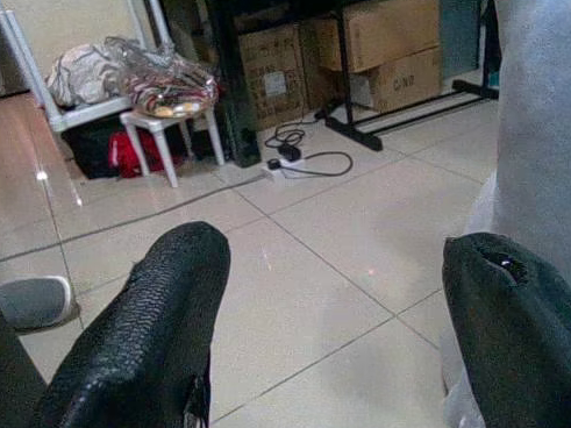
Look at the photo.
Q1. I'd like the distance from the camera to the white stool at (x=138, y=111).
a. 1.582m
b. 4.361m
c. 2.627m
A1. a

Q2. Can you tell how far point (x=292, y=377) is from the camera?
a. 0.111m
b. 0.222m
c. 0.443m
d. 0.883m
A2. d

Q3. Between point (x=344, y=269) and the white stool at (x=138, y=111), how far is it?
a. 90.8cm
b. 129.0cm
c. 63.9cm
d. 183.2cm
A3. a

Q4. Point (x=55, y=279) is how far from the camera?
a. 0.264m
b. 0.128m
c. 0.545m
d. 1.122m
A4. d

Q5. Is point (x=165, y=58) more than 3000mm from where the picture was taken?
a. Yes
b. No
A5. b

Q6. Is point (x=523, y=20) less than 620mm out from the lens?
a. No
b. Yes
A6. b

